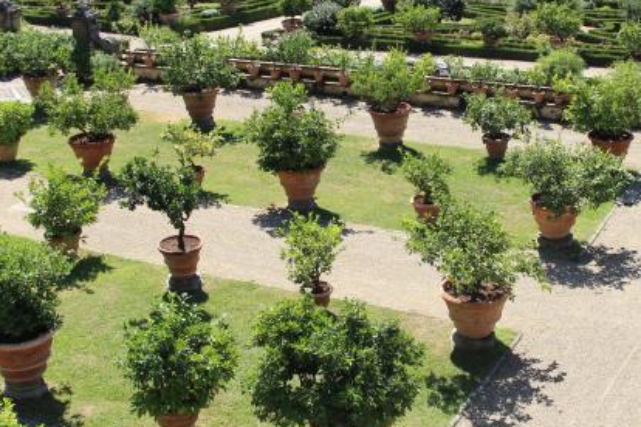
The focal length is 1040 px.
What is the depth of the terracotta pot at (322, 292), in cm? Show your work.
Endpoints: (322, 280), (322, 306)
Actual span ≈ 32.9 cm
Span in pixels = 306 − 280 = 26 px
Distance from the camera = focal length × actual span / span in pixels = 1040 × 32.9 / 26 = 1316.0 cm
